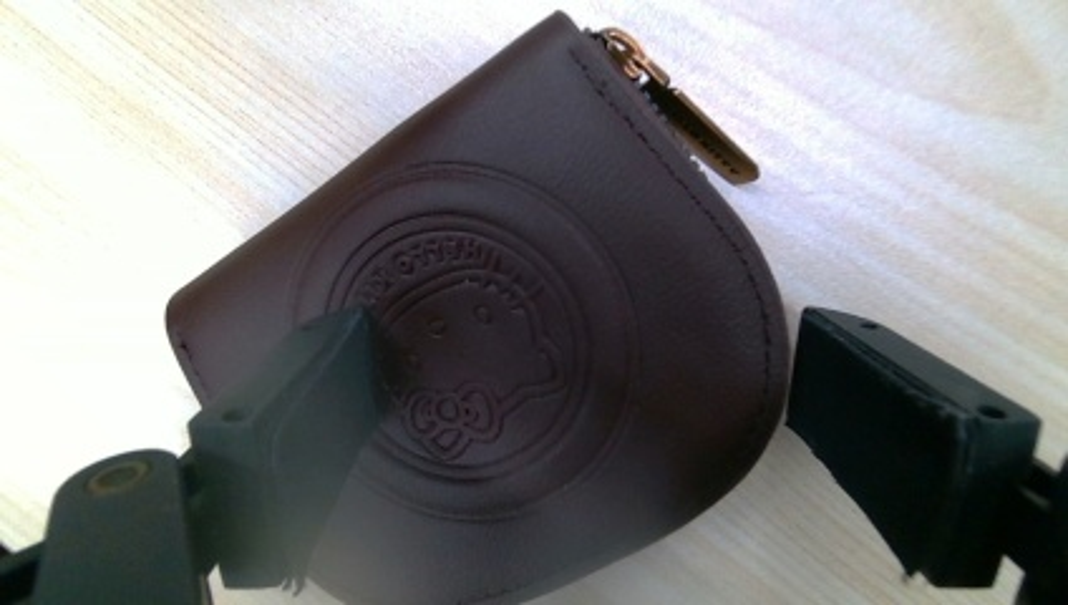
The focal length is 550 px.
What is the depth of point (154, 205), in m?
0.133
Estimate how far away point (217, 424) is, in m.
0.060
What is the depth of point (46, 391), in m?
0.151
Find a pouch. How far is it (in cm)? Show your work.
Location: (505, 328)
Endpoints: (352, 164), (635, 547)
Apparent span = √((635 - 352)² + (547 - 164)²) = 476 px
True span ≈ 8.5 cm
Distance from the camera = focal length · true span / apparent span = 550 · 8.5 / 476 = 9.8 cm
